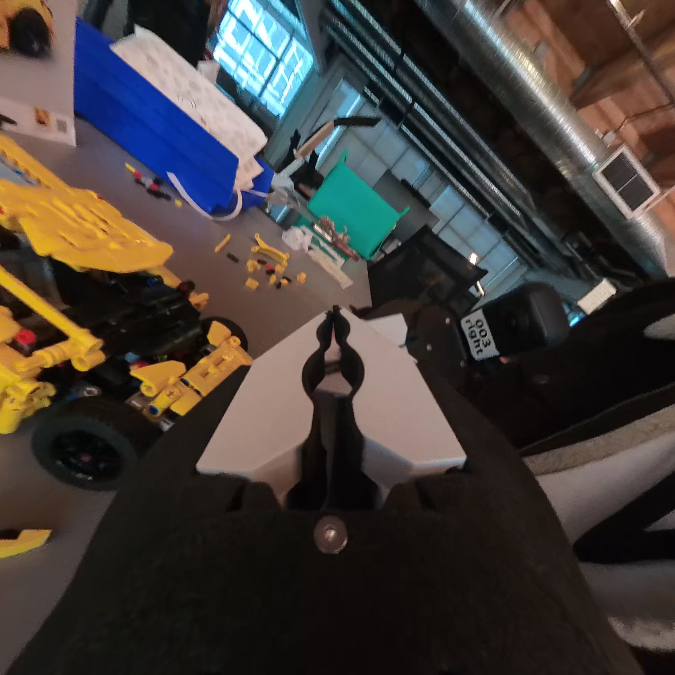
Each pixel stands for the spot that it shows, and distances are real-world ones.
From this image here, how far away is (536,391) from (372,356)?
31.3 cm

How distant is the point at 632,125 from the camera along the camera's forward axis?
3.22 meters

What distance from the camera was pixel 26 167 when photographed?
0.17m

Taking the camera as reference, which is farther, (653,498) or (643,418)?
(643,418)

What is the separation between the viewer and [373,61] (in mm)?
4943

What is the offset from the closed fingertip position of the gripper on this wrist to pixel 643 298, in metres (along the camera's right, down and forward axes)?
(0.345, -0.030, 0.166)

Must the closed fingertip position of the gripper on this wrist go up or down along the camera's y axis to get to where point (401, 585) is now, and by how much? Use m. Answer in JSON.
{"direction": "down", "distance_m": 0.053}

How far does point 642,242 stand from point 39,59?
4.97 m

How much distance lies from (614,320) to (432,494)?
39.0cm

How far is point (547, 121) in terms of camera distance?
9.413ft

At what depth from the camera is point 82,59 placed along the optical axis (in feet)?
1.25

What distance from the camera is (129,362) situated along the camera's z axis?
0.16m

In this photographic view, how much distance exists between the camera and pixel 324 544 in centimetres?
5.0

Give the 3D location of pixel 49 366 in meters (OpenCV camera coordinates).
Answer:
(-0.114, 0.011, 0.112)

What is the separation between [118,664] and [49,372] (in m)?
0.13

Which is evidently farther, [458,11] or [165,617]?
[458,11]

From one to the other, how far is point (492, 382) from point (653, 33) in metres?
4.20

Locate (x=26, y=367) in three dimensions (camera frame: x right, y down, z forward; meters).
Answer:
(-0.115, 0.011, 0.105)

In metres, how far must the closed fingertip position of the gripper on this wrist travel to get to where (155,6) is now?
1.49

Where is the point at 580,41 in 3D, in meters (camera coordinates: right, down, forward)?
(2.489, -3.032, 2.899)

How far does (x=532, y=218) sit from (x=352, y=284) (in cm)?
569.1

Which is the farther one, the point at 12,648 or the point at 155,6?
the point at 155,6

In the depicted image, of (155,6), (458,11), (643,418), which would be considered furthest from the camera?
(458,11)

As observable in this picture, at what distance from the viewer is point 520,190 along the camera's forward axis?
185.87 inches

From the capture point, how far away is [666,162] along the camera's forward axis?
314.5cm

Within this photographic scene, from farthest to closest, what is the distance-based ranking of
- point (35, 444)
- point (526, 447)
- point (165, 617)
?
point (526, 447) → point (35, 444) → point (165, 617)

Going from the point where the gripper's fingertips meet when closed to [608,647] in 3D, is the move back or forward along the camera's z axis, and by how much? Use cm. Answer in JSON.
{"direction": "back", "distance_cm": 11.1}
